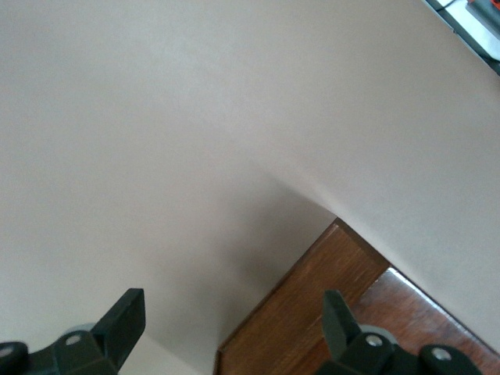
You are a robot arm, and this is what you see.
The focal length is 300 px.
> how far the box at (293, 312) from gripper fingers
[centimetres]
Around 31.4 centimetres to the box at (293, 312).
